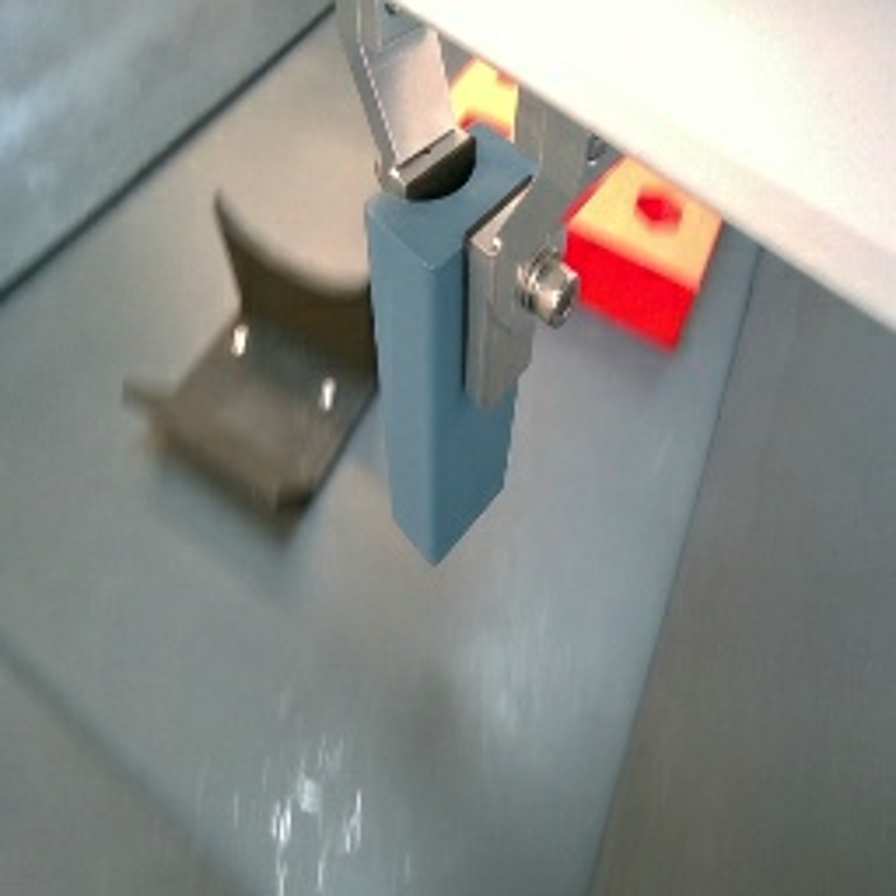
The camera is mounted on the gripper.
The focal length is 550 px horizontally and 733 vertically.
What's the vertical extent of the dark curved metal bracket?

6.0 cm

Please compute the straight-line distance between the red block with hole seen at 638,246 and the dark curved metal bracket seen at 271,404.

26.0 cm

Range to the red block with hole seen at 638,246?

36.8 cm

